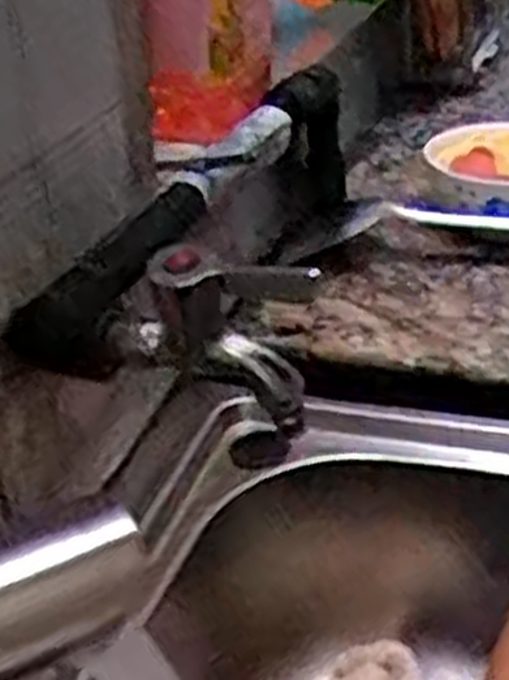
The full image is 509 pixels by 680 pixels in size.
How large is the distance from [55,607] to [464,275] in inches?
23.30

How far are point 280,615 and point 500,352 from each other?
214mm

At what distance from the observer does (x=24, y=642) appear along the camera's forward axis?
8.02 inches

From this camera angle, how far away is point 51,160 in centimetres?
50.0

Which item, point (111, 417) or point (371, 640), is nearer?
point (111, 417)

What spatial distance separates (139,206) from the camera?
1.899 feet

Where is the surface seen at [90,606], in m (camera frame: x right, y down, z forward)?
(-0.031, 0.050, 0.208)

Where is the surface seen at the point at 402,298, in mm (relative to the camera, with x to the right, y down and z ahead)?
(106, -29, 737)

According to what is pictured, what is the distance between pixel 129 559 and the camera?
21.3cm

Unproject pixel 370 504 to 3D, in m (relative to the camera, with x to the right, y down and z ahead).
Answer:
(0.076, 0.107, 0.691)

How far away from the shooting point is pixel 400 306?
28.55 inches

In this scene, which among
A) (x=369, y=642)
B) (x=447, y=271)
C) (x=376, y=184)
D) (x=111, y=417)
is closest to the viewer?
(x=111, y=417)

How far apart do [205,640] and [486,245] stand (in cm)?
35.4

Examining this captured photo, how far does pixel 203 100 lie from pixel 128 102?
119 millimetres

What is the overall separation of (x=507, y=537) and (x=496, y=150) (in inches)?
12.35

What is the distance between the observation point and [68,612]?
0.207m

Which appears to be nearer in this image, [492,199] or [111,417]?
[111,417]

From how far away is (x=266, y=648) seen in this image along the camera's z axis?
2.155 ft

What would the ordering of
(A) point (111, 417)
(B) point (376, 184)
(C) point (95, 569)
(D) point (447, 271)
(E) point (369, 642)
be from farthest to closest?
(B) point (376, 184)
(D) point (447, 271)
(E) point (369, 642)
(A) point (111, 417)
(C) point (95, 569)

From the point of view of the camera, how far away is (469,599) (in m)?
0.710

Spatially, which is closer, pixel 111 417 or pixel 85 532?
pixel 85 532

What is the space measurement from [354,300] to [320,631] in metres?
0.219

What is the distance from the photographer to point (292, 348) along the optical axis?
675mm
